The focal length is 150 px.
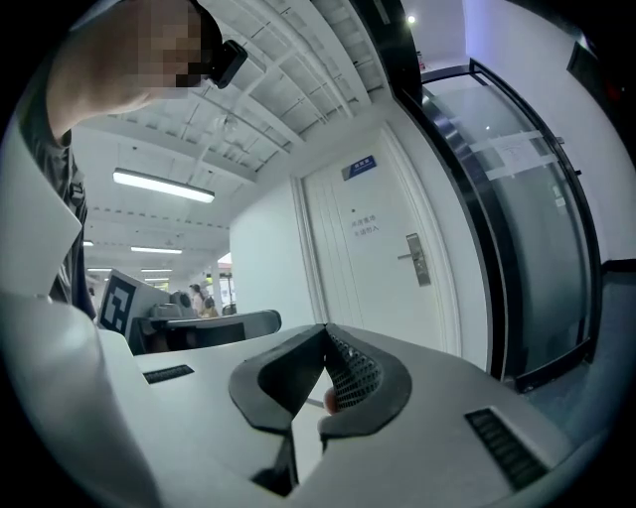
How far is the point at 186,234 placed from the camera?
235.2 cm

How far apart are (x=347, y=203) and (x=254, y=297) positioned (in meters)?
1.311

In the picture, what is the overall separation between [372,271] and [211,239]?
3.263 m

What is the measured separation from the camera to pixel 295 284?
1.238 m

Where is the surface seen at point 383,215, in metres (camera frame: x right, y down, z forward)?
(0.427, -0.259, 0.977)

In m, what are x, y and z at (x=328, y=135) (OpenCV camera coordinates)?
(0.073, -1.190, 1.285)

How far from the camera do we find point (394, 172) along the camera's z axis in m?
0.957

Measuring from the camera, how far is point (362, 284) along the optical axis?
998mm

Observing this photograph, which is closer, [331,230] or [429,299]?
[429,299]

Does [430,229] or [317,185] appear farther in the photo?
[317,185]

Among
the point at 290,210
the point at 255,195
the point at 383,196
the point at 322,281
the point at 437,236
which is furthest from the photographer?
the point at 255,195

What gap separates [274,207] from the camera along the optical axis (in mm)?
1507

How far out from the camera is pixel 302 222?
50.35 inches

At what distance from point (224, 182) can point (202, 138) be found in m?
0.671

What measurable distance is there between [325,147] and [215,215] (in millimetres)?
2187

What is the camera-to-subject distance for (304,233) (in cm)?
125.7

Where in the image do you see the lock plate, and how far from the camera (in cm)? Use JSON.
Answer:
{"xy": [418, 259], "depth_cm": 83.0}

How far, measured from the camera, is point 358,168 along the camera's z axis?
1.107m
